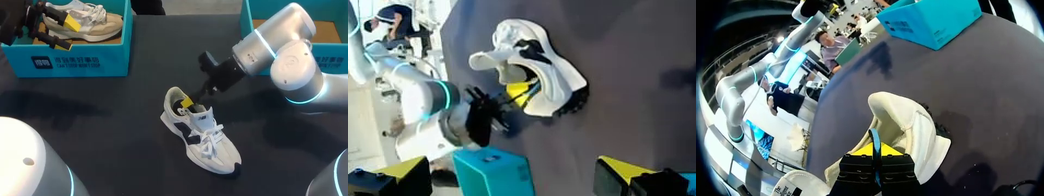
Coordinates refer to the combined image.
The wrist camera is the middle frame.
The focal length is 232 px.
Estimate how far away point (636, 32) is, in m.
0.320
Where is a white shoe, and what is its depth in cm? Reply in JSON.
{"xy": [526, 60], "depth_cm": 44.2}
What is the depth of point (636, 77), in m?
0.332
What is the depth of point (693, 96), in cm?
25.0
